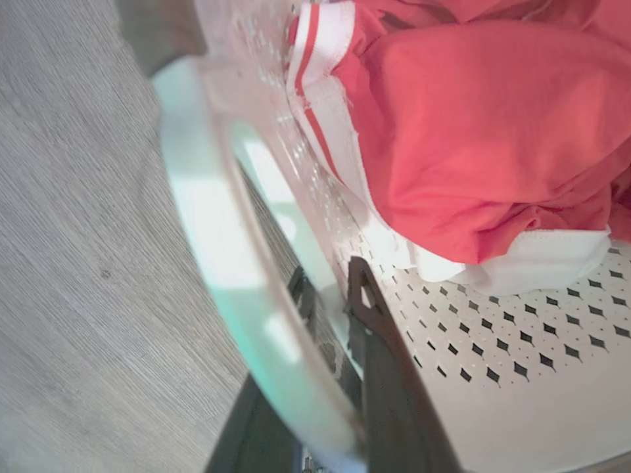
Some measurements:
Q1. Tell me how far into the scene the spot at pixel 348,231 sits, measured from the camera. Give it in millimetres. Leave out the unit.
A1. 142

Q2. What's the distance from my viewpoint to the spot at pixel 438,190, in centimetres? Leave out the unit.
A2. 13.4

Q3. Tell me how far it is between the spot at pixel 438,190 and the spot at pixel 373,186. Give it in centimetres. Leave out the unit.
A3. 2.9

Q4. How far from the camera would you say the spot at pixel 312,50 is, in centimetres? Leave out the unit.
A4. 11.8

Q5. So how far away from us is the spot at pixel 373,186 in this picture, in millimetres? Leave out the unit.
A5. 132

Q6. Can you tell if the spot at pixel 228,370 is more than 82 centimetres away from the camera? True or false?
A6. false

